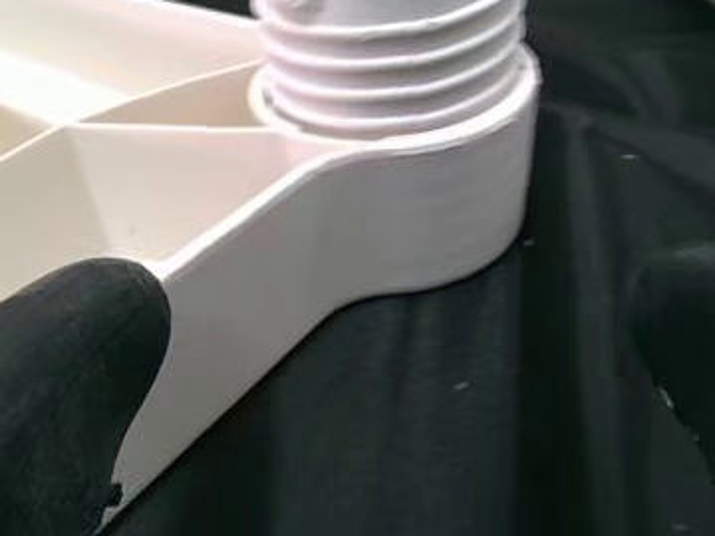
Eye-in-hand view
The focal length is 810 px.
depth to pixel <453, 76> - 13.9 centimeters
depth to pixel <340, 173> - 14.2 centimeters
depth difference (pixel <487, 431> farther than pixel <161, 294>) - 4.2 centimeters
